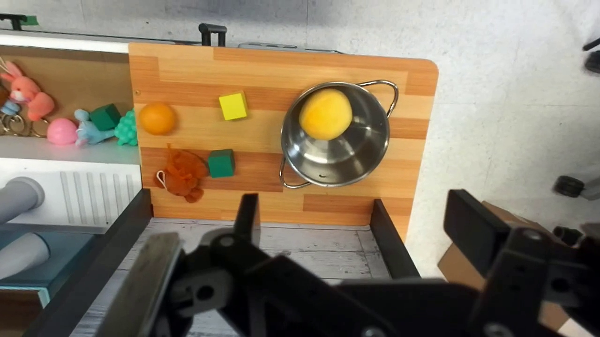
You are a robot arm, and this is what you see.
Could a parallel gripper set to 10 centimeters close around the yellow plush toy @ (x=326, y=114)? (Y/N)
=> Y
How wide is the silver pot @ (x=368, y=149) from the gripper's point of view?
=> 12.8 centimeters, roughly.
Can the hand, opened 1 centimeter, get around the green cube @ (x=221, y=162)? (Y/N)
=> N
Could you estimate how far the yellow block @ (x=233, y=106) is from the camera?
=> Depth: 42.3 centimeters.
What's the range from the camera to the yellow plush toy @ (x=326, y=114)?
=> I'd say 41.4 centimeters.
